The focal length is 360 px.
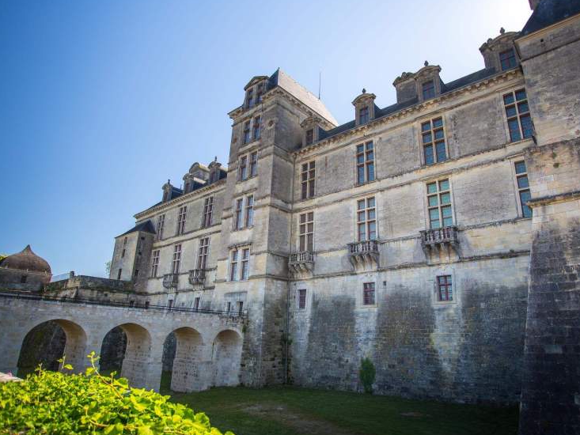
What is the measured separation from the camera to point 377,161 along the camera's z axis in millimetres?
19519

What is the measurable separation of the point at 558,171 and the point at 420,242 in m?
7.40

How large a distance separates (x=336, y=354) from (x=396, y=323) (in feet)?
12.3

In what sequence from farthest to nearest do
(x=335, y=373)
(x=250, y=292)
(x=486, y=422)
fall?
1. (x=250, y=292)
2. (x=335, y=373)
3. (x=486, y=422)

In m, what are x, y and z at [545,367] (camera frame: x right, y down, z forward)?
(6.08, 3.57, 7.91)

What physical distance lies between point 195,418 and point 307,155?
2092 centimetres

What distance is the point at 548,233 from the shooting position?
30.6 ft

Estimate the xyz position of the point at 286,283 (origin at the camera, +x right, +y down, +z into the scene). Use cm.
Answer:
(-18, 396, 2149)

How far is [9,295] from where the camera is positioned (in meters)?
14.7

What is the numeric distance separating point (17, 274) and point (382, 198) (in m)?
36.3

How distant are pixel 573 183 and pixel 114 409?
1145 cm

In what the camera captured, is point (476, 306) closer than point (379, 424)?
No

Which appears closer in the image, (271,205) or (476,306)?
(476,306)

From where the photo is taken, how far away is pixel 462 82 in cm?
1810

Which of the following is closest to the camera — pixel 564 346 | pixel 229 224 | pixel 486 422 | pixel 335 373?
pixel 564 346

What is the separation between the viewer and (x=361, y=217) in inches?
763

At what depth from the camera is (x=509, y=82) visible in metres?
15.2

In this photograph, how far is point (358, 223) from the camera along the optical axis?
1934cm

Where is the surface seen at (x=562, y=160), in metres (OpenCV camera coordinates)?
(7.89, -1.64, 9.61)

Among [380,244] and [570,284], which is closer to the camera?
[570,284]

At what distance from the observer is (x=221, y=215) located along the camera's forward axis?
88.4ft

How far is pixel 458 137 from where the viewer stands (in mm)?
16503

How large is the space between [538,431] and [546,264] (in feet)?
13.4
